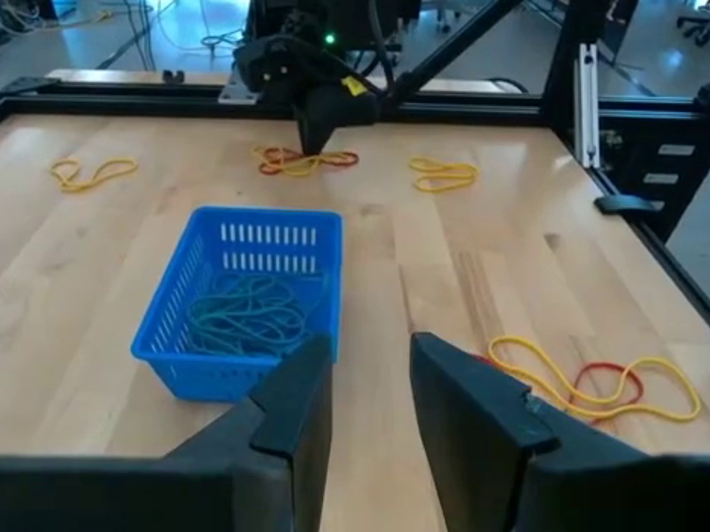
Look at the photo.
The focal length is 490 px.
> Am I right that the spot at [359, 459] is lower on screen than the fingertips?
yes
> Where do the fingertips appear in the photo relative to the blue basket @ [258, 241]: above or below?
below
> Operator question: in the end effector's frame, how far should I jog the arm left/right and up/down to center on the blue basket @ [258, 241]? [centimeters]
left: 6.3 cm; down: 5.0 cm
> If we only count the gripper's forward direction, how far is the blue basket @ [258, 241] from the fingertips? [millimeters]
about 275 mm
